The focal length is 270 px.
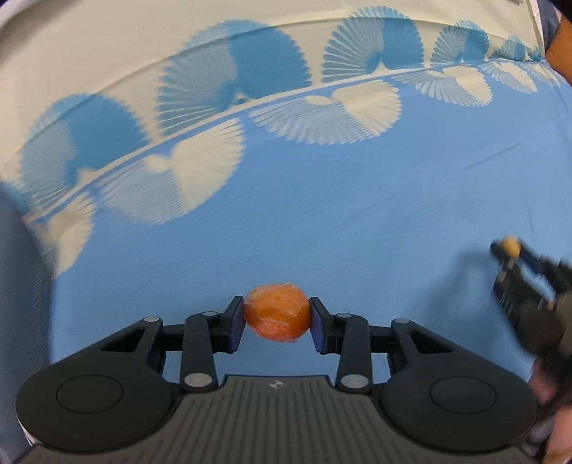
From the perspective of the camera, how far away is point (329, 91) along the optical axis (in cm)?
42.9

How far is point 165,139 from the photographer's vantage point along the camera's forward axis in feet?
1.316

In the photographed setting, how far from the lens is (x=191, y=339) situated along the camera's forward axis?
8.0 centimetres

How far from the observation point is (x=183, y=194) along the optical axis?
374mm

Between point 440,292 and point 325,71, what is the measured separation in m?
0.412

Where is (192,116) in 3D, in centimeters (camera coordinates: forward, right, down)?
(39.4, -14.4, -20.5)

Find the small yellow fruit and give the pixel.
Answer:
(509, 245)

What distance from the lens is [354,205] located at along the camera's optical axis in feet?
1.038

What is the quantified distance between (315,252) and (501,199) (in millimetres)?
287

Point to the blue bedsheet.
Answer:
(321,221)

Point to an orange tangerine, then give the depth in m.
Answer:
(276,311), 0.127 m

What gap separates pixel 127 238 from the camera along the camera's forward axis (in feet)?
1.173

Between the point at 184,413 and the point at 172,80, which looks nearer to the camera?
the point at 184,413

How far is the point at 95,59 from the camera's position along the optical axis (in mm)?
258

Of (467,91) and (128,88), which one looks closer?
(128,88)

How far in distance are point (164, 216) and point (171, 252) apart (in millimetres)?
63

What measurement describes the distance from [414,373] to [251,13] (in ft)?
1.526

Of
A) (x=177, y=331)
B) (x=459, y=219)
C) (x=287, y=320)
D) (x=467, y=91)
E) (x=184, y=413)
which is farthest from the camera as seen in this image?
(x=467, y=91)

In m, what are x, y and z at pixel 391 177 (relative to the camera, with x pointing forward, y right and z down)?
(0.326, 0.151, -0.082)

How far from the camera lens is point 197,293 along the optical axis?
0.982ft
